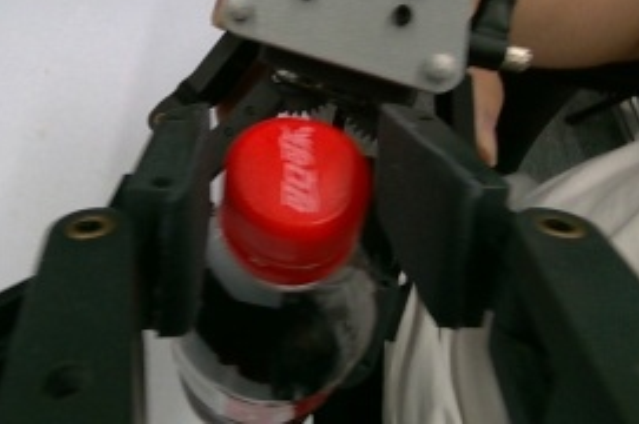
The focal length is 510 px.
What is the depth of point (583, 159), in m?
1.130
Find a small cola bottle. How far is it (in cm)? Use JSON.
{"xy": [274, 345], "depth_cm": 11.9}
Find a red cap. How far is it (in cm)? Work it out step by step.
Location: (298, 168)
Opposite edges: (283, 284), (305, 121)
Span in pixels = sqrt((305 - 283)^2 + (284 - 121)^2) = 164 px
Physical span ≈ 3.3 cm
Distance = focal length * physical span / span in pixels = 510 * 3.3 / 164 = 10.3 cm
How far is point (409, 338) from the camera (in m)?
0.297
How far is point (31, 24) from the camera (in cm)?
40.6
